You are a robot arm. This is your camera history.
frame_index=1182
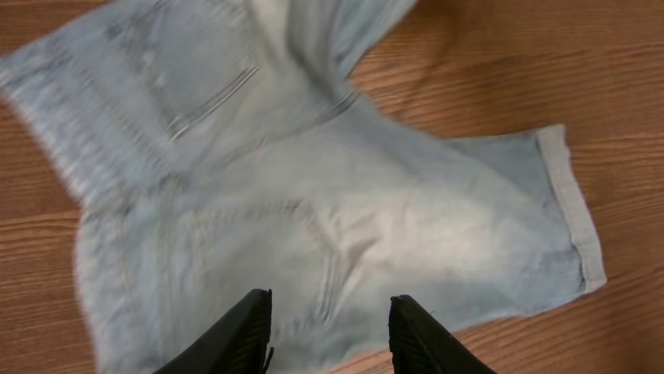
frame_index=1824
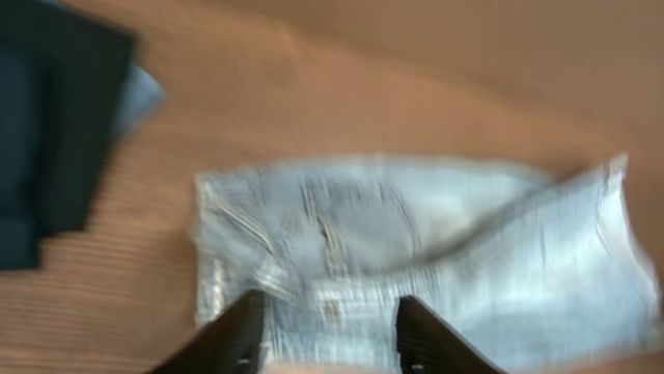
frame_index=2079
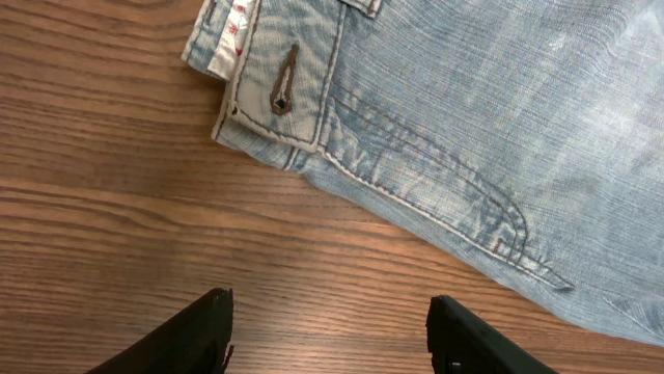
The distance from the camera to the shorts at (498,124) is 174 mm.
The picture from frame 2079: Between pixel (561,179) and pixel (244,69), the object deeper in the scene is pixel (561,179).
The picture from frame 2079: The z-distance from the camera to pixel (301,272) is 202 mm.
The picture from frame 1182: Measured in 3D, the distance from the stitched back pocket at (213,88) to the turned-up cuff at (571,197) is 431 mm.
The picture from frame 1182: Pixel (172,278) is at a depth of 318 mm.
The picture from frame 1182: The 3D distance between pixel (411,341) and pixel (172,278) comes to 303 mm.
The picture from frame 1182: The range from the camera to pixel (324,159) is 359 mm.
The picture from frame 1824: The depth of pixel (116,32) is 280 mm.
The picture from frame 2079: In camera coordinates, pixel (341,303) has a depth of 210 mm.
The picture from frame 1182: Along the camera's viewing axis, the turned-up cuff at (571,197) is 402 mm out.
